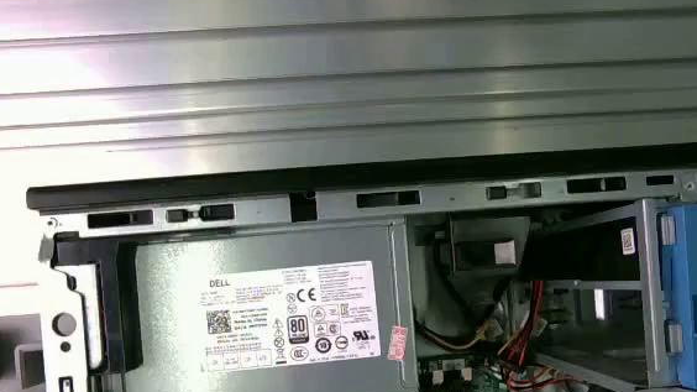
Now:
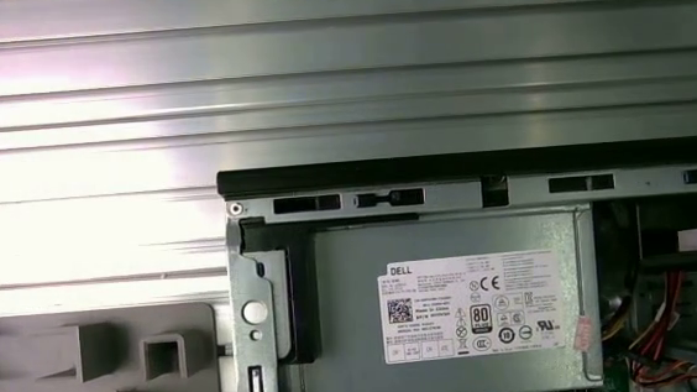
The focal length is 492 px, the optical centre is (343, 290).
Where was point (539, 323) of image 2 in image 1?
[355, 333]
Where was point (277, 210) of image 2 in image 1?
[91, 225]
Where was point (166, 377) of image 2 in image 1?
hidden
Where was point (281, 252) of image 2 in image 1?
[92, 266]
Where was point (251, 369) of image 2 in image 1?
[62, 379]
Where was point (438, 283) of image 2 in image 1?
[255, 295]
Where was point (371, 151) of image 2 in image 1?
[257, 161]
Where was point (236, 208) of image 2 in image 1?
[50, 222]
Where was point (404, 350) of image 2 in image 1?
[223, 360]
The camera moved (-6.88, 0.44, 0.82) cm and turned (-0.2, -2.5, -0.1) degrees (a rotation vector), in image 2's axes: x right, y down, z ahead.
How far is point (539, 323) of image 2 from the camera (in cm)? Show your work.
In image 1: (355, 333)
Lens distortion: small
With the camera's turn undone = (355, 333) rotated by (0.2, 2.5, 0.1) degrees = (376, 331)
Disparity in x = 376 − 539 = -163 px
Pixels from centre = 376 − 343 = 33 px
Depth = (focal length × move right − pixels from centre × move ahead) ÷ disparity = (492 × (-6.88) − 33 × 0.82) ÷ (-163) = (-3384.96 − 27.06) ÷ (-163) = -3412.02 ÷ (-163) = 20.9 cm
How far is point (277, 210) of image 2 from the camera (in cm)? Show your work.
In image 1: (91, 225)
Lens distortion: small
With the camera's turn undone = (91, 225) rotated by (0.2, 2.5, 0.1) degrees = (118, 224)
Disparity in x = 118 − 277 = -159 px
Pixels from centre = 118 − 343 = -225 px
Depth = (focal length × move right − pixels from centre × move ahead) ÷ disparity = (492 × (-6.88) − (-225) × 0.82) ÷ (-159) = (-3384.96 − (-184.5)) ÷ (-159) = -3200.46 ÷ (-159) = 20.1 cm
